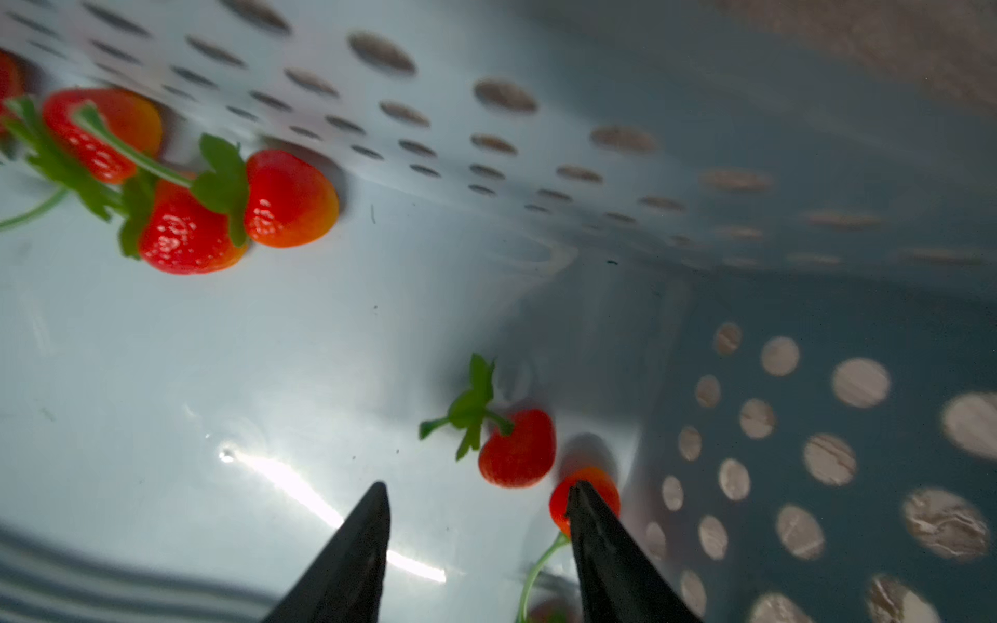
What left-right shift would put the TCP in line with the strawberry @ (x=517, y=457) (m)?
About 0.010 m to the right, I think.

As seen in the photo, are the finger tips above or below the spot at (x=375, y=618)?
The finger tips appear above the spot at (x=375, y=618) in the photo.

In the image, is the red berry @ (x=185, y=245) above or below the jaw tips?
In the image, the red berry @ (x=185, y=245) is above the jaw tips.

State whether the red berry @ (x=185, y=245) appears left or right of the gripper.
Confirmed: left.

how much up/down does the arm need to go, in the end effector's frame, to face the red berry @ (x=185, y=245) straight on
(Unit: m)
Target offset 0.060 m up.

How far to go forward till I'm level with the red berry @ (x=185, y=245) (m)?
About 0.026 m along the axis.

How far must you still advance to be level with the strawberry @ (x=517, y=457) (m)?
Close to 0.021 m.

